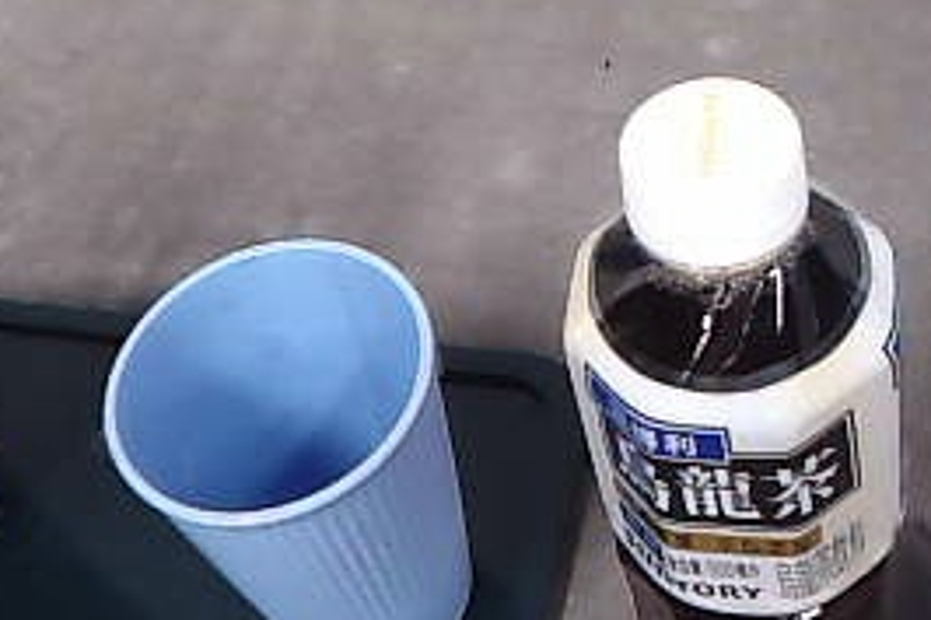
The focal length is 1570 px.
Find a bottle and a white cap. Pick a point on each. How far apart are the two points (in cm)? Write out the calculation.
Bottle: pixel (736, 373), depth: about 27.3 cm
White cap: pixel (712, 145), depth: about 26.4 cm
Difference across the image: about 4.0 cm
Depth difference = 27.3 - 26.4 = 0.9 cm
Straight-line distance = sqrt(difference across the image^2 + depth difference^2) = sqrt(4.0^2 + 0.9^2) = 4.1 cm
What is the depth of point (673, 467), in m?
0.29
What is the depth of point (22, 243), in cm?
57.7
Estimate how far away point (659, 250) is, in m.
0.27
